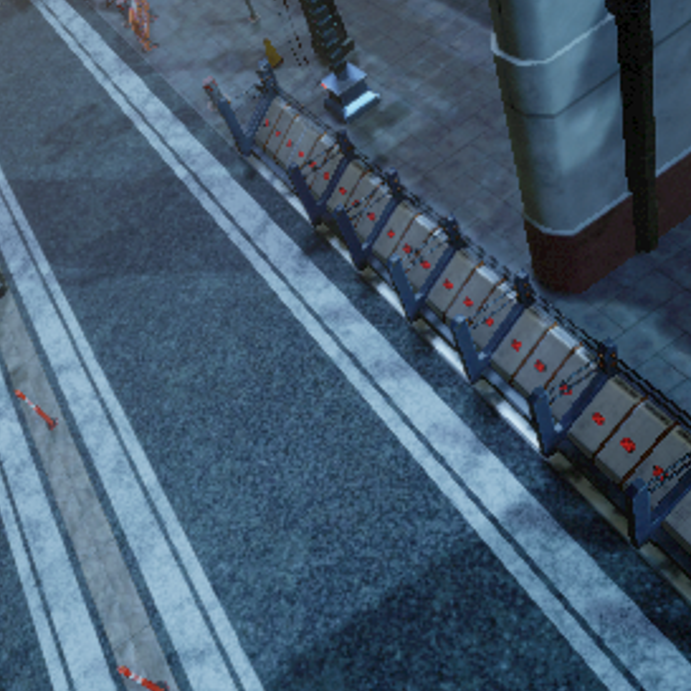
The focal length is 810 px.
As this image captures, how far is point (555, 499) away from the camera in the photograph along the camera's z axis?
30.7ft

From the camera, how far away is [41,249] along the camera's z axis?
549 inches

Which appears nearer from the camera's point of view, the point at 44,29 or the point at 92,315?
the point at 92,315

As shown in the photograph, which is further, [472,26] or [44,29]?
[44,29]

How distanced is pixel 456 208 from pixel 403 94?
2766 mm

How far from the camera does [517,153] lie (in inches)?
352

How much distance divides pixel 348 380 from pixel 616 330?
124 inches

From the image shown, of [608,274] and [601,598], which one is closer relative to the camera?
[601,598]

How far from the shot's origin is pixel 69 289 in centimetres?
1316

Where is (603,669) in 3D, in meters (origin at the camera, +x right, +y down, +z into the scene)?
(2.21, 2.89, 8.45)

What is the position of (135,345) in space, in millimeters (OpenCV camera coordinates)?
(-3254, -25, 12082)

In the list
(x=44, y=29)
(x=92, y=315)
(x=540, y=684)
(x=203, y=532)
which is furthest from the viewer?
(x=44, y=29)

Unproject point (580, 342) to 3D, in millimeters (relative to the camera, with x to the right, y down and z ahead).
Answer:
(2377, -99, 9392)

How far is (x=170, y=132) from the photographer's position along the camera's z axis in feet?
48.3

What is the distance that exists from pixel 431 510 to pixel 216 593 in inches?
104

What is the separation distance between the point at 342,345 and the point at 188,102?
683cm

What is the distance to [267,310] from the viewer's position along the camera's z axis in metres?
11.8

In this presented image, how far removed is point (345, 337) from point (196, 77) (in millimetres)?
7387

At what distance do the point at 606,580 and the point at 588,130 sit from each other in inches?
173

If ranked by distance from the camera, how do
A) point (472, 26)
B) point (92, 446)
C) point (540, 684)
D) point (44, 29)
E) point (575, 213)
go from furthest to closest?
1. point (44, 29)
2. point (472, 26)
3. point (92, 446)
4. point (575, 213)
5. point (540, 684)

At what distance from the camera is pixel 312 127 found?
12.5 m

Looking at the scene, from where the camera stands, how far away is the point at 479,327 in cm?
1020

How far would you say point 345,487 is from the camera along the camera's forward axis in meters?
10.0
